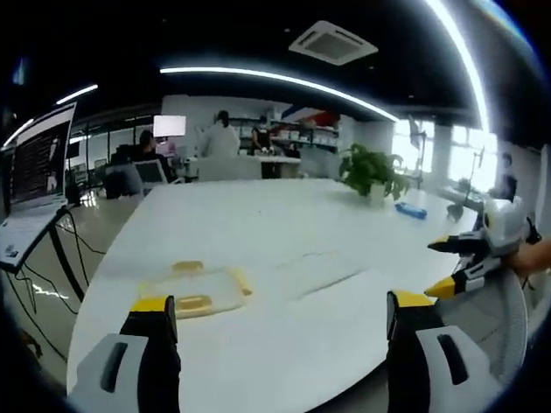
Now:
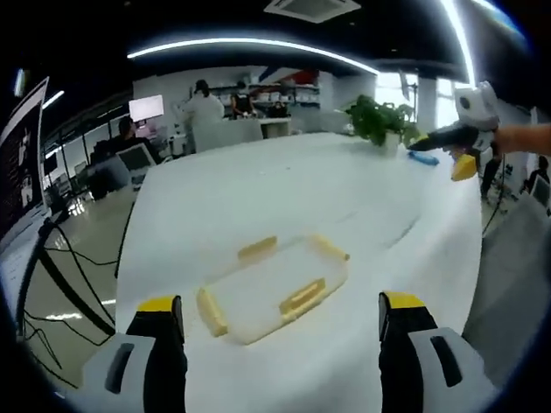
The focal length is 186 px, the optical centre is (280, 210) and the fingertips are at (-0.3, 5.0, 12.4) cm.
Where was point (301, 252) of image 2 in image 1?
[216, 279]
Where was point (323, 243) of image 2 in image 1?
[233, 276]
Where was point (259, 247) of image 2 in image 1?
[186, 266]
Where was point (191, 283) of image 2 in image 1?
[140, 281]
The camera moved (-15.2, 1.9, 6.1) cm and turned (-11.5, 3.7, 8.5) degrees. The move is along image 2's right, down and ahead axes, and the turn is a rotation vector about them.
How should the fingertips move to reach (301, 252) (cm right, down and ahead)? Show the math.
Same point in image 1: (216, 279)
Lens distortion: small
With the camera's turn undone = (216, 279) rotated by (11.5, -3.7, -8.5) degrees = (214, 249)
Shift in x = 214 - 301 = -87 px
Pixels from centre = 214 - 280 = -66 px
Depth = (focal length * move right - pixels from centre * move ahead) / shift = (186 * (-15.2) - (-66) * 6.1) / (-87) = (-2827.2 - (-402.6)) / (-87) = -2424.6 / (-87) = 27.9 cm
Right of the camera ≈ 3.2 cm
Down from the camera ≈ 6.5 cm
Offset = (right, down, depth) - fingertips = (3.2, 6.5, 27.9) - (-0.3, 5.0, 12.4) = (3.5, 1.5, 15.5) cm
Between the fingers? no
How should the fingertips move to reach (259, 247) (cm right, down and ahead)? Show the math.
Same point in image 1: (186, 266)
Lens distortion: too large to triangulate
Depth ≈ 25.0 cm
Right of the camera = (x - centre x) * depth / focal length = (259 - 280) * 25.0 / 186 = -2.8 cm
Down from the camera = (y - centre y) * depth / focal length = (247 - 210) * 25.0 / 186 = 5.0 cm
Offset = (right, down, depth) - fingertips = (-2.8, 5.0, 25.0) - (-0.3, 5.0, 12.4) = (-2.5, 0.0, 12.6) cm
Between the fingers? no
